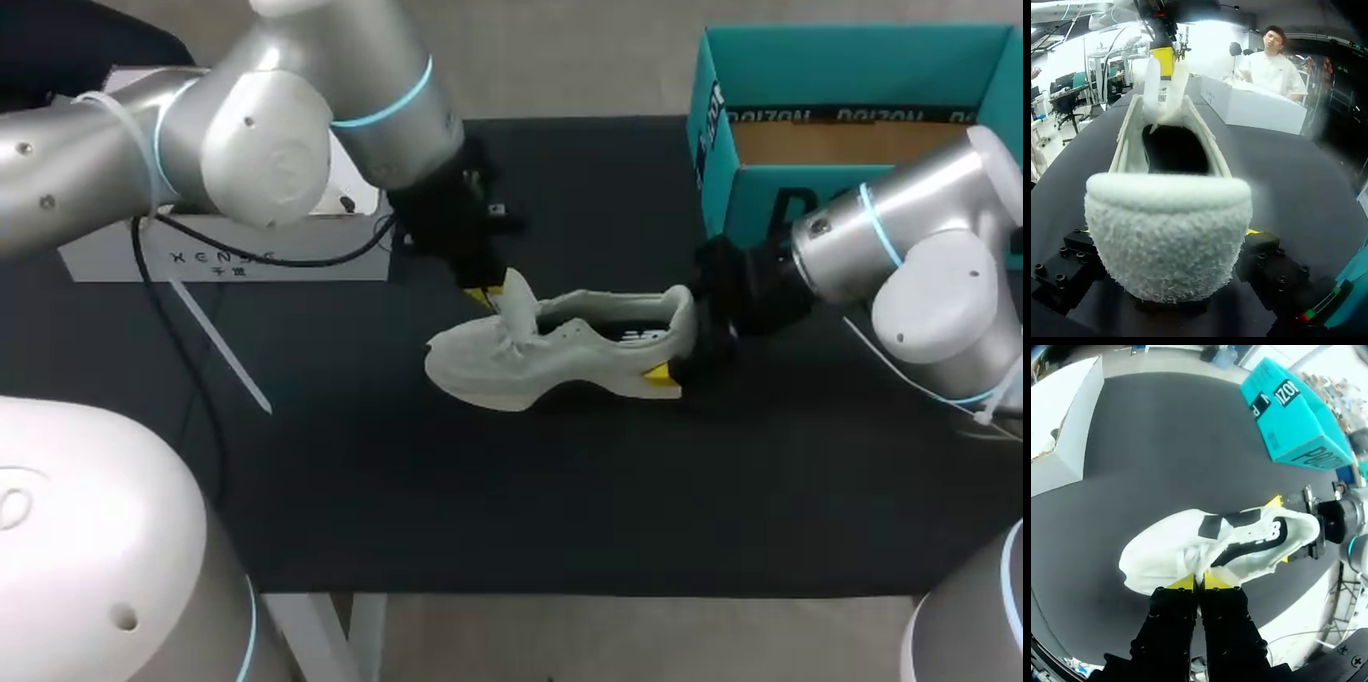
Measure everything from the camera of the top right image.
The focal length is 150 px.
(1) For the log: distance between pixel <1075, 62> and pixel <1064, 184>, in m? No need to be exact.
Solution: Around 5.00 m.
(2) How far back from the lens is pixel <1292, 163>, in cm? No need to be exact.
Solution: Around 27 cm.
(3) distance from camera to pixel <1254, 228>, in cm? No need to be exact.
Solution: Around 15 cm.
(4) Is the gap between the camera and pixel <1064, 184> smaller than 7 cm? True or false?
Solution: False.
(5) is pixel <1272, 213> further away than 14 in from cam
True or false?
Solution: False.
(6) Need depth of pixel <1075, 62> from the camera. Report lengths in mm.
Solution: Around 2282 mm.
